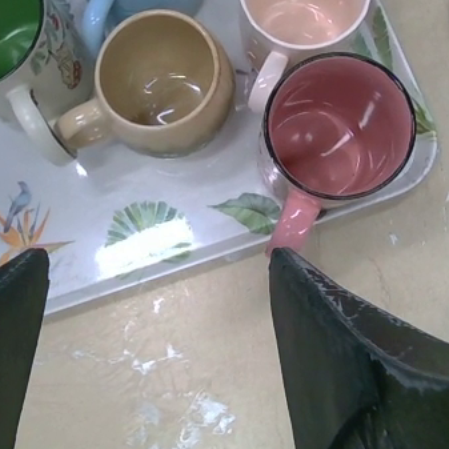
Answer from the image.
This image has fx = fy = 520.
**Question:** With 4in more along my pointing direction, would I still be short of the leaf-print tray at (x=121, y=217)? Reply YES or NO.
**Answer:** YES.

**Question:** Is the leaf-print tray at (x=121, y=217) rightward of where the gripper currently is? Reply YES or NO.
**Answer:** NO.

